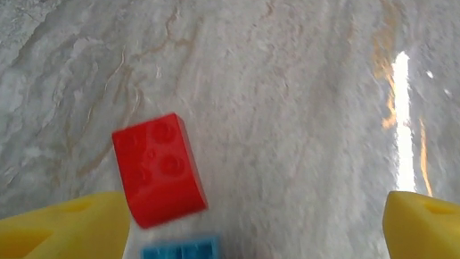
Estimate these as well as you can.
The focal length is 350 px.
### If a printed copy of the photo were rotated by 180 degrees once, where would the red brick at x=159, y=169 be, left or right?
Right.

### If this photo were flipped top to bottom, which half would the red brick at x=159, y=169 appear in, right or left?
Left.

